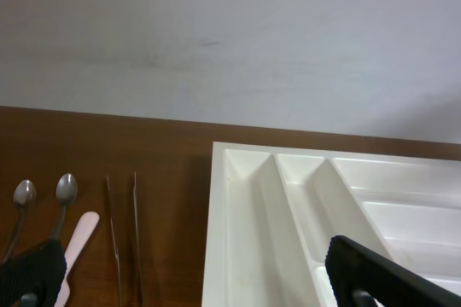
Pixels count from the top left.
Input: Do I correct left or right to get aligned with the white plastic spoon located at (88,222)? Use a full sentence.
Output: The white plastic spoon located at (88,222) is positioned to the gripper's left.
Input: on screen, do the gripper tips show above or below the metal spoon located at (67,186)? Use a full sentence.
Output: The gripper tips appear below the metal spoon located at (67,186) in the photo.
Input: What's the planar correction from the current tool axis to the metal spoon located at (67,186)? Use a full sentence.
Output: In the end effector's frame, pointing the fingers straight at the metal spoon located at (67,186) calls for a shift of 177 mm left and 131 mm down.
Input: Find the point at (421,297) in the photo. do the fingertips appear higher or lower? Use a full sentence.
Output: The fingertips are higher in the photo.
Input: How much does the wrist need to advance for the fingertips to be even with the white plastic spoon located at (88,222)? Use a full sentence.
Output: Ignoring sideways offset, the white plastic spoon located at (88,222) is ahead of the fingertips along the gripper's axis by 192 mm.
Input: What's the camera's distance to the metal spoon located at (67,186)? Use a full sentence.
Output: Along the camera's viewing axis, the metal spoon located at (67,186) is 372 mm out.
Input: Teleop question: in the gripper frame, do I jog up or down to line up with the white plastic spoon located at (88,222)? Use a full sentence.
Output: For pointing at the white plastic spoon located at (88,222), the required vertical shift in the tool frame is down.
